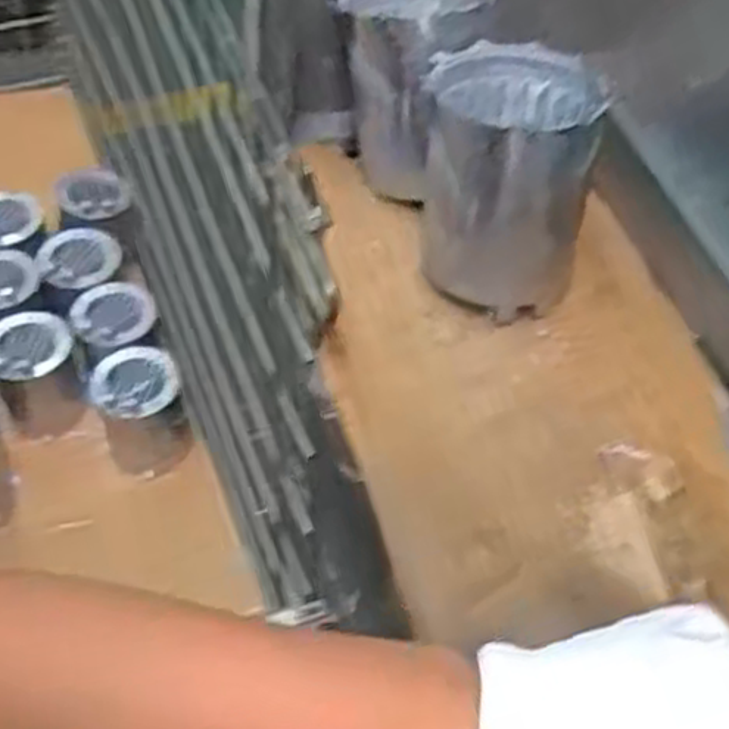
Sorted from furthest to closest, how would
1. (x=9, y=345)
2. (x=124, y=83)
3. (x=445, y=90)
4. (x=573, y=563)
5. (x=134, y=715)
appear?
(x=124, y=83) > (x=9, y=345) > (x=445, y=90) > (x=573, y=563) > (x=134, y=715)

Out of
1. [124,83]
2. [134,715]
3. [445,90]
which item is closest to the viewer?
[134,715]

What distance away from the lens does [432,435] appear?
0.53 m

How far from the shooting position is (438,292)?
584mm

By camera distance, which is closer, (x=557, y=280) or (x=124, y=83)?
(x=557, y=280)

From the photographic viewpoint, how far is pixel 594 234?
2.071 ft

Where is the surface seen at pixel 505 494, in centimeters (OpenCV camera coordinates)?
(6.9, 6.3, 50.5)

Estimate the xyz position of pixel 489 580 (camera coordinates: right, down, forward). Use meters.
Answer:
(0.058, 0.101, 0.481)

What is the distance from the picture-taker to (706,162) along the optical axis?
594 mm

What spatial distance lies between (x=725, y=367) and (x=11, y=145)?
119.8 cm

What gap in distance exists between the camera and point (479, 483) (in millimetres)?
508

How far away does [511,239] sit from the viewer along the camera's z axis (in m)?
0.55

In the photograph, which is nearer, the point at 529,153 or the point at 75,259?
the point at 529,153

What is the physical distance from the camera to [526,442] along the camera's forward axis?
0.53 metres

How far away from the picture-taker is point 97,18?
147.1cm

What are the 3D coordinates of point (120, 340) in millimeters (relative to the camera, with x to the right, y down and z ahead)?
(-252, -24, 1073)

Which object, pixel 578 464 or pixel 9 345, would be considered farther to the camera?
pixel 9 345

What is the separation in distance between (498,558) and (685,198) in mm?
238

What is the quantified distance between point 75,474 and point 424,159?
0.66 meters

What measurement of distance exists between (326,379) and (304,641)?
0.20 metres

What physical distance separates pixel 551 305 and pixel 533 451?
0.10 m

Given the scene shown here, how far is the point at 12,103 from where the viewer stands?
4.896 ft

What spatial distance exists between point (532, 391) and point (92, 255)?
72.5 cm
